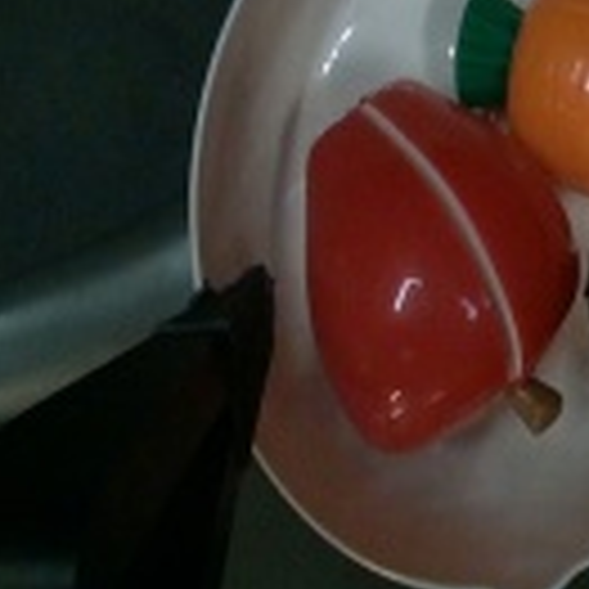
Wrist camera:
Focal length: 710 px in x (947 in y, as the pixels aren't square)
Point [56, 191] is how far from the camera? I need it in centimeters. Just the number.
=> 19.2
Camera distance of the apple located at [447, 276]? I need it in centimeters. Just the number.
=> 12.9
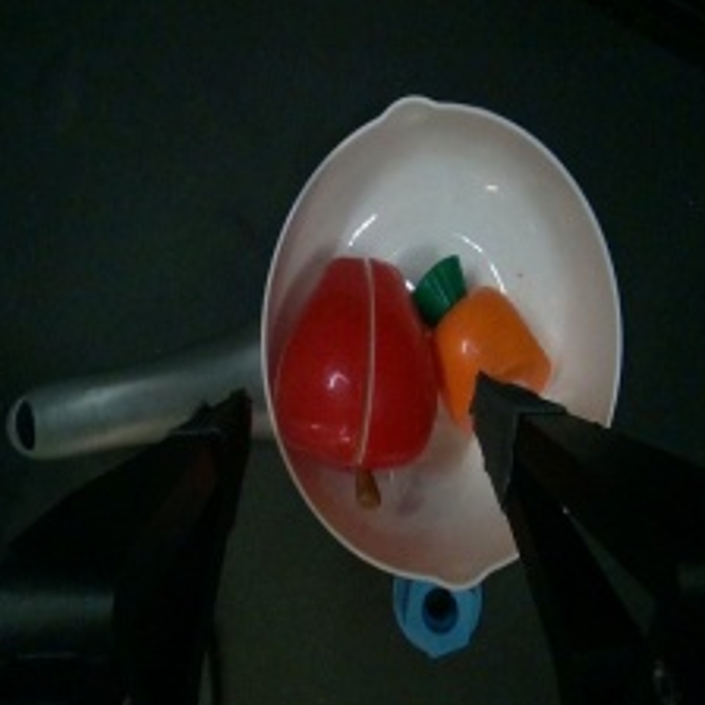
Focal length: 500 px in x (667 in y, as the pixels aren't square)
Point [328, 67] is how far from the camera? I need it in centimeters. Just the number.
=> 20.8
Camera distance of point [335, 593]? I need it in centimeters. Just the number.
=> 20.1
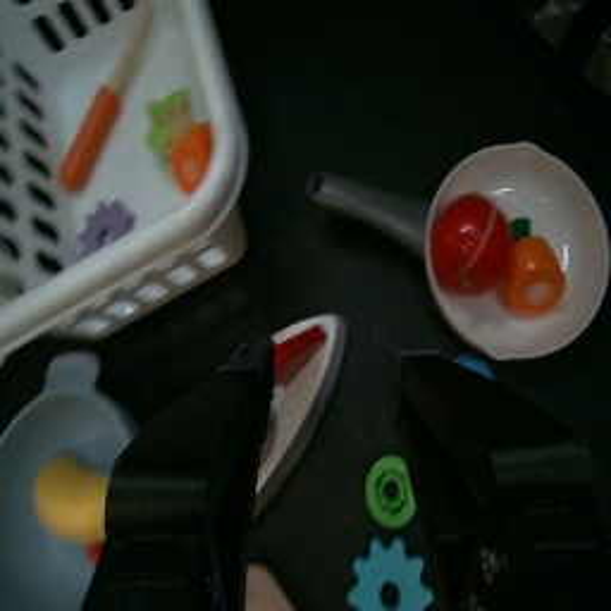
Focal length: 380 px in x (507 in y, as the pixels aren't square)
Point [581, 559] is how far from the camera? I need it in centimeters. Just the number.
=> 6.5
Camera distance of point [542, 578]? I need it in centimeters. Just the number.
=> 6.4
